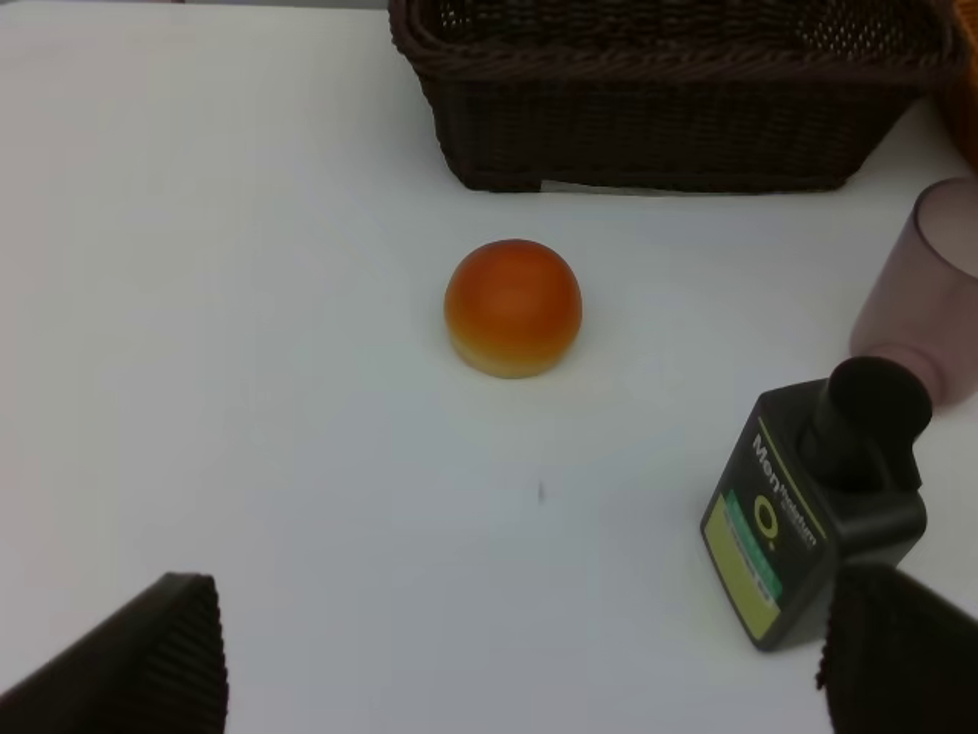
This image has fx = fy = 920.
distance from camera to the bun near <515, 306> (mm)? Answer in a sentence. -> The camera sees the bun near <515, 306> at a depth of 420 mm.
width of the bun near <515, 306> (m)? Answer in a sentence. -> From the image, the width of the bun near <515, 306> is estimated at 0.064 m.
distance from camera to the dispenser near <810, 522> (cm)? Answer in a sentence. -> From the lens, the dispenser near <810, 522> is about 31.0 cm away.
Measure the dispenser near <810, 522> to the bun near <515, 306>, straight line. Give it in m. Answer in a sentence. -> The segment joining the dispenser near <810, 522> and the bun near <515, 306> has a length of 0.166 m.
